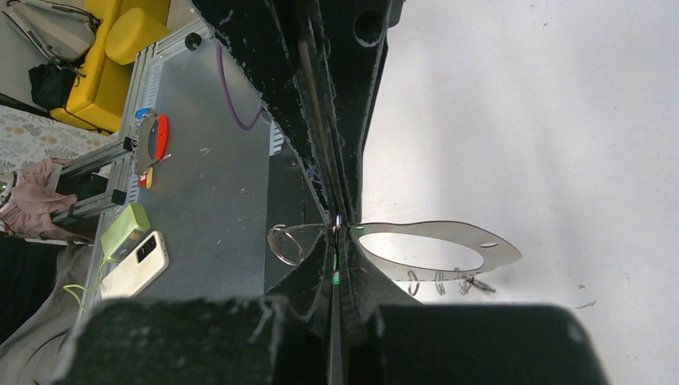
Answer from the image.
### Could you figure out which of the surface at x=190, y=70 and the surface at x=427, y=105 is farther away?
surface at x=190, y=70

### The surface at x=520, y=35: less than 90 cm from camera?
Yep.

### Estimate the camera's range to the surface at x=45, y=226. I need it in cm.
79.7

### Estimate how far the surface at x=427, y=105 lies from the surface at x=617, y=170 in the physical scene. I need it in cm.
21.6

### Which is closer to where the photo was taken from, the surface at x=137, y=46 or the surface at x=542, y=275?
surface at x=542, y=275

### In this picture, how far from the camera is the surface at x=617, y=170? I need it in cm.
33.1

